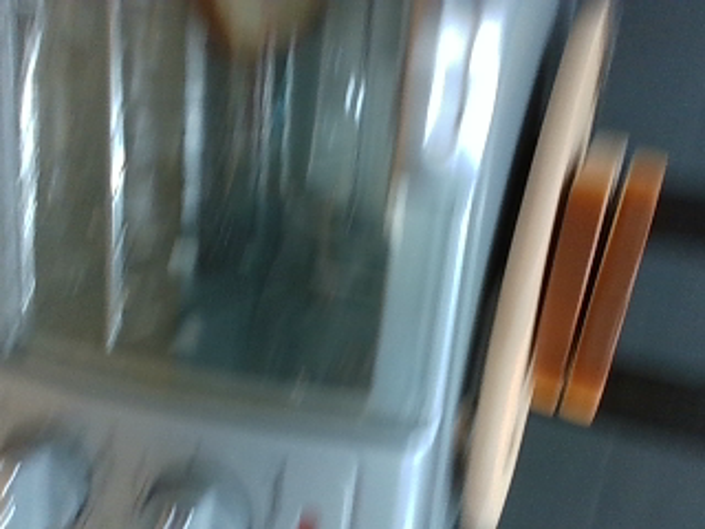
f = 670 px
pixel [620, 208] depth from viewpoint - 24.4 cm
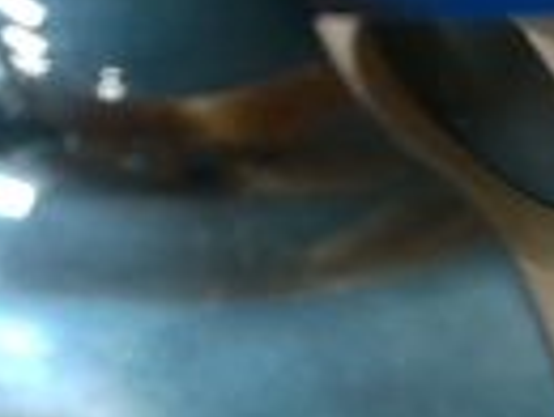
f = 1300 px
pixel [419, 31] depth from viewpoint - 14.5 cm
